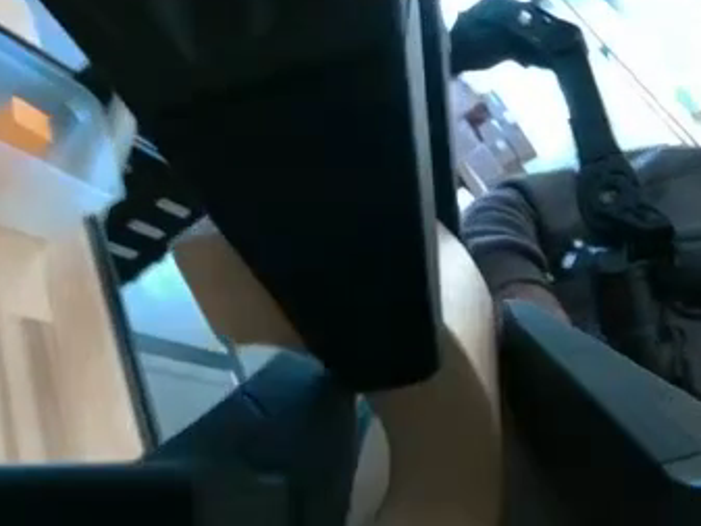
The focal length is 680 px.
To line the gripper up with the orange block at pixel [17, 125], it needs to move 24.8 centimetres left.
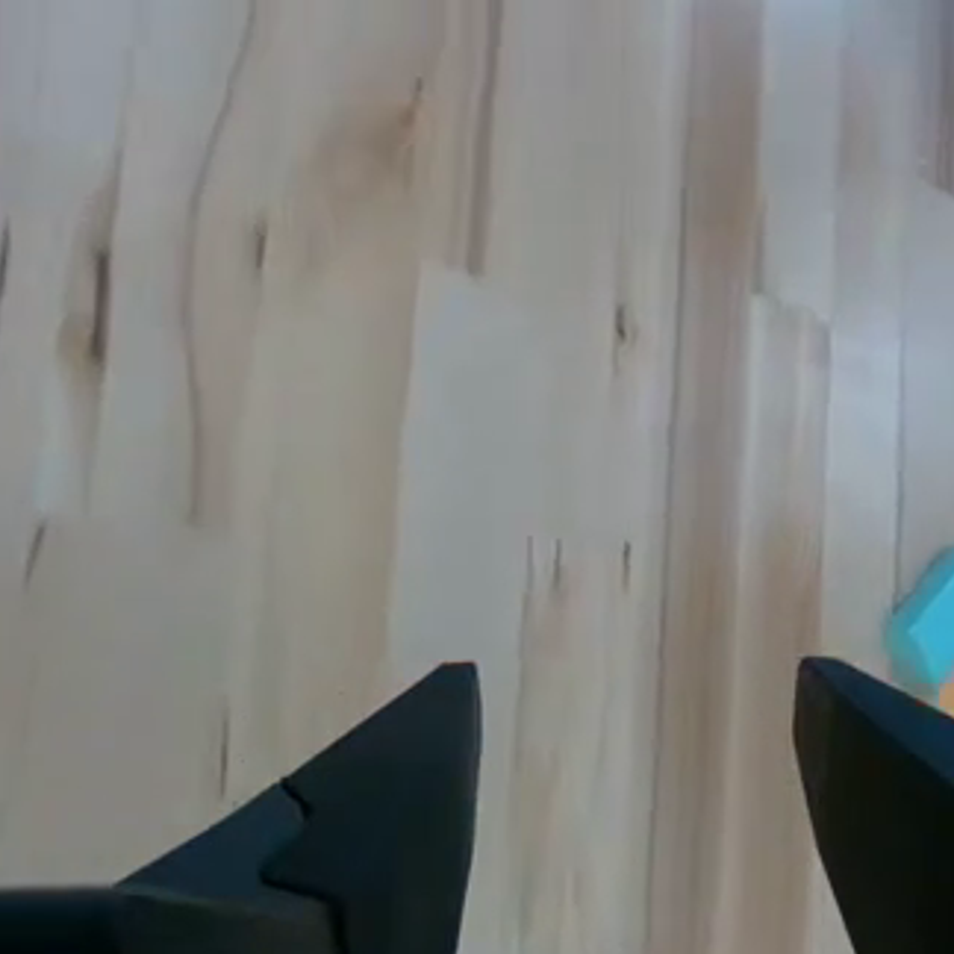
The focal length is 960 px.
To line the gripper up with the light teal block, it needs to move 14.4 centimetres right.
